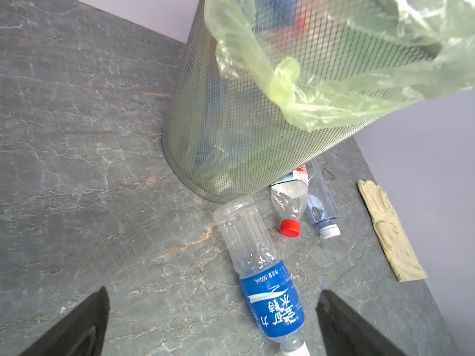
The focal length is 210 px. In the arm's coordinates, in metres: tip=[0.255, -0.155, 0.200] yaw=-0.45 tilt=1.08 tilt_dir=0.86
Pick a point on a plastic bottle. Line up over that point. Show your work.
Plastic bottle: at (265, 282)
Going straight down, the gripper lands at: (129, 319)
Gap right in the picture ≈ 0.148 m
Gap up in the picture ≈ 0.037 m
Picture right, in the arm's axes = (cos(yaw), sin(yaw)) = (cos(-0.45), sin(-0.45)) = (0.900, -0.435)
Picture up, in the arm's axes = (-sin(yaw), cos(yaw)) = (0.435, 0.900)
Move = gap right × picture right + gap up × picture up = 0.148 × (0.900, -0.435) + 0.037 × (0.435, 0.900) = (0.149, -0.031) m
Target = tip + move = (0.255, -0.155) + (0.149, -0.031) = (0.404, -0.186) m
Length of the move = √(0.149² + (-0.031)²) = 0.152 m
Lined up before the move (within 0.02 m)? 0.152 ≥ 0.02, so no
